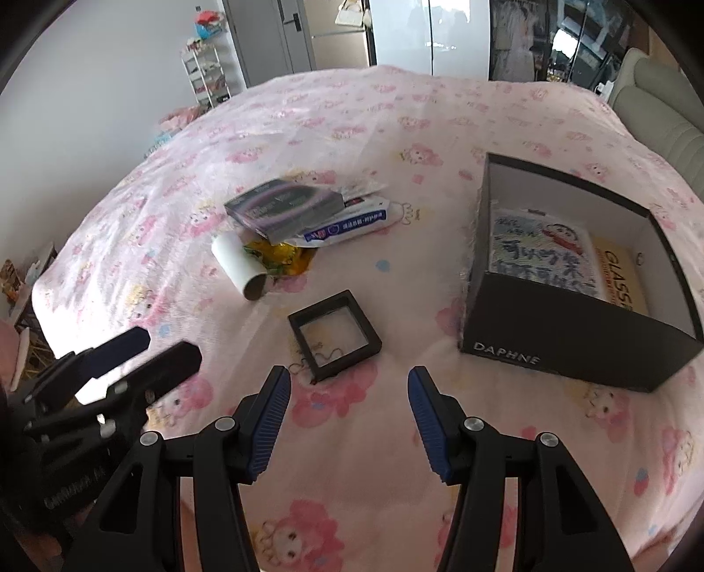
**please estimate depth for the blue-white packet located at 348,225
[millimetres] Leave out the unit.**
311

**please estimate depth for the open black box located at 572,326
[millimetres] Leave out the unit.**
165

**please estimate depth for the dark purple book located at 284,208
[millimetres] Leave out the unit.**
309

